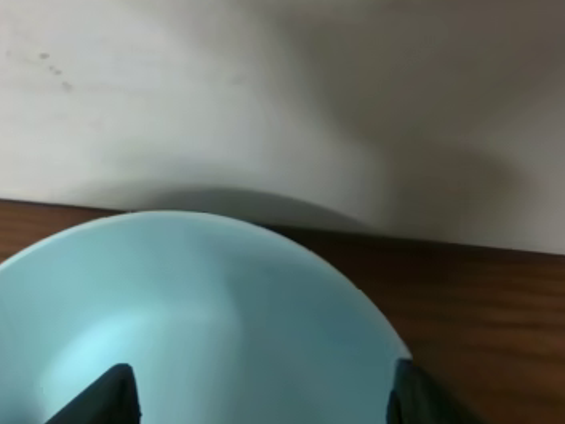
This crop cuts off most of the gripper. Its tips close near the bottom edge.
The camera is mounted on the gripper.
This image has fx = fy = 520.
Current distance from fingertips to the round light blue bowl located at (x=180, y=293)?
6cm in a straight line.
